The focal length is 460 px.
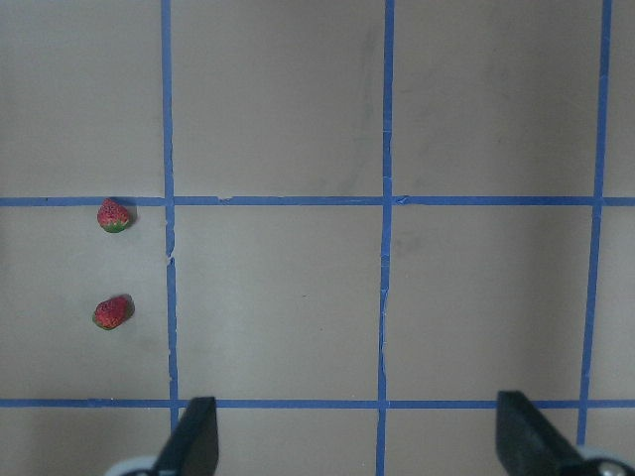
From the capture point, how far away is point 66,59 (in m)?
0.500

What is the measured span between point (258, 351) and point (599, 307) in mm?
398

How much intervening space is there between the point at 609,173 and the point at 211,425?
53.4 cm

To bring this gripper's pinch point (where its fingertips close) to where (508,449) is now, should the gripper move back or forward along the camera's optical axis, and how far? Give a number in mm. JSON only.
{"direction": "back", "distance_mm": 24}

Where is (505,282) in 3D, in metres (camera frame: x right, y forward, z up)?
(0.214, 0.527, -0.049)

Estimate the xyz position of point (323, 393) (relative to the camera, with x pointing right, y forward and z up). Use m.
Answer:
(0.006, 0.540, -0.180)

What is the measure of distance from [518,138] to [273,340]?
0.358m

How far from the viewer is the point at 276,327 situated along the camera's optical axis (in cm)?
53.2

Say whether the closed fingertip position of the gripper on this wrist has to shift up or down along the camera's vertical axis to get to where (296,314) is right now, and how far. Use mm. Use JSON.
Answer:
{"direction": "down", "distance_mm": 29}

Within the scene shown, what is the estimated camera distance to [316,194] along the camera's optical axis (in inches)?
20.31

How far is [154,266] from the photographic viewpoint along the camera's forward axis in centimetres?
52.4

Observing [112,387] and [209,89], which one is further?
[112,387]

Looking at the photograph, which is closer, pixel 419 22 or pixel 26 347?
pixel 419 22

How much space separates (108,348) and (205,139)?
0.267 m

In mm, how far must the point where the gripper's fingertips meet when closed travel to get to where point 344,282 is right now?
367

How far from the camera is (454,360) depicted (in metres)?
0.536

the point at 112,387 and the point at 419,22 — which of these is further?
the point at 112,387

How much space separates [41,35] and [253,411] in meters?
0.483

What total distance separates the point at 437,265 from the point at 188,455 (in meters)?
0.443

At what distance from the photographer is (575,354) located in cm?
53.6

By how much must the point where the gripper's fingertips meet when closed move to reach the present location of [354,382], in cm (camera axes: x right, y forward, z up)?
(3.0, 37.9, -10.9)

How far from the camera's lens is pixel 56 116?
506 millimetres

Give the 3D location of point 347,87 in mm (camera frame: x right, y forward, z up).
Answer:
(32, 504, 166)

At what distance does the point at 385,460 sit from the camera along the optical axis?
549 mm

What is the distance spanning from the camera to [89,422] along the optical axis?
21.38 inches
